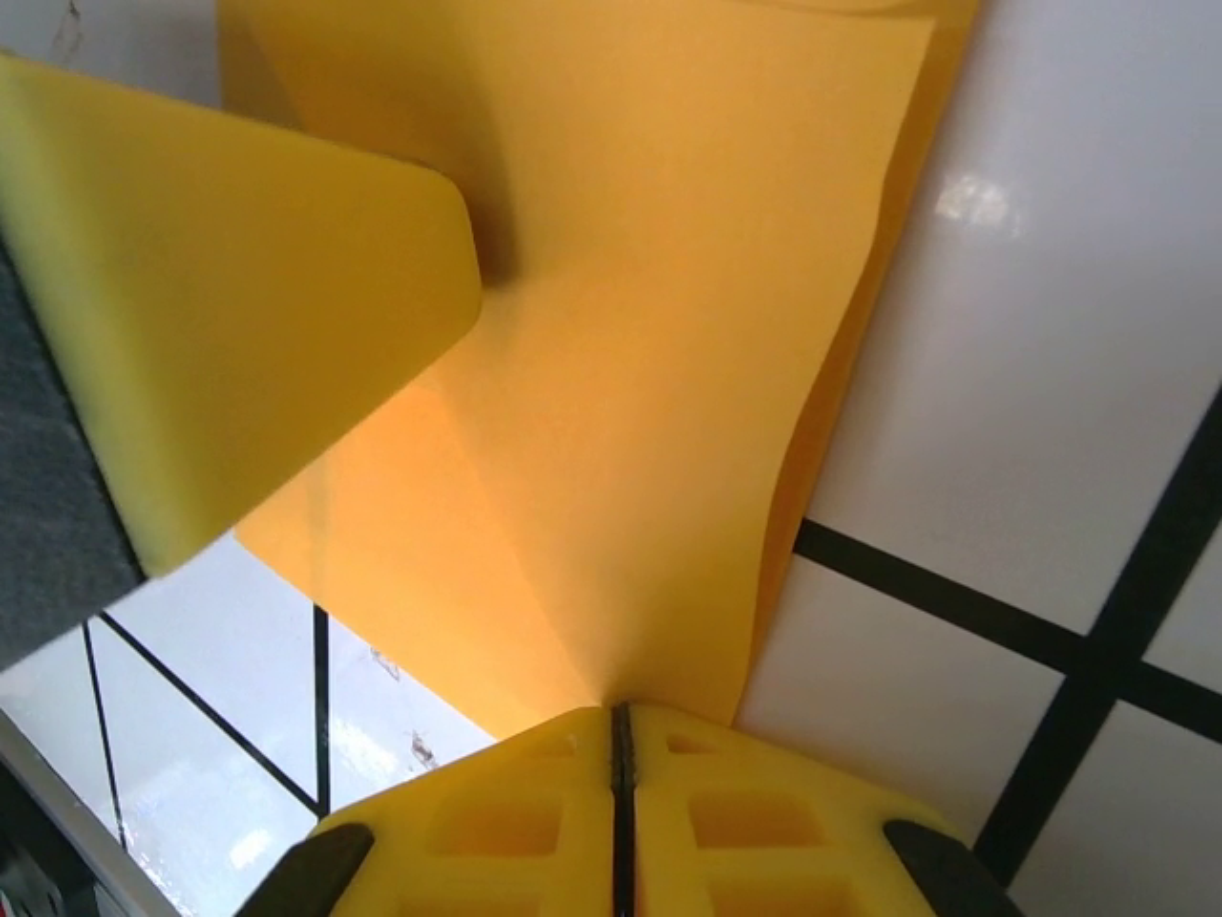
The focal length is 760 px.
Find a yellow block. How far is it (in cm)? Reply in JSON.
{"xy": [239, 281], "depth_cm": 5.6}
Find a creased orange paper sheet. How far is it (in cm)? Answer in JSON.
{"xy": [554, 530], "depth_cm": 9.0}
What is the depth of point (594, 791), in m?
0.069
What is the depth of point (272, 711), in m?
0.150
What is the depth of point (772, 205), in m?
0.065
